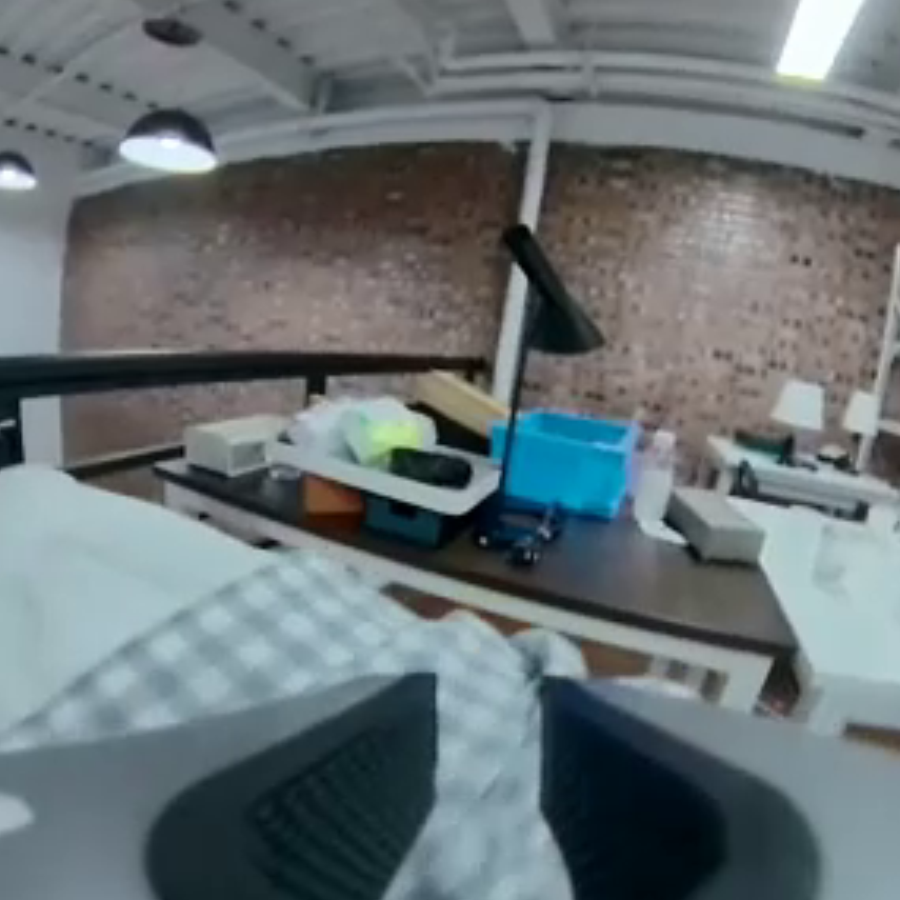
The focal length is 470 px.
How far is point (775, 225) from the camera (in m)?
2.295
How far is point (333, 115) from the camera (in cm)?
288.6
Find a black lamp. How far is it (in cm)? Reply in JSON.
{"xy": [554, 320], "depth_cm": 76.6}
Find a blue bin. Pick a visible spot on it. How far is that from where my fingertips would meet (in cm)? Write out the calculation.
Where the fingertips would meet: pixel (456, 673), depth ≈ 10.7 cm
Blue bin: pixel (576, 462), depth ≈ 96.1 cm
Ahead = object depth − fingertip depth = 96.1 − 10.7 = 85.4 cm
Right of the fingertips ≈ 19.1 cm
Down from the fingertips ≈ -2.5 cm
Distance = √(ahead² + right² + down²) = √(85.4² + 19.1² + (-2.5)²) = 87.5 cm
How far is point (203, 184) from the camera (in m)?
3.617
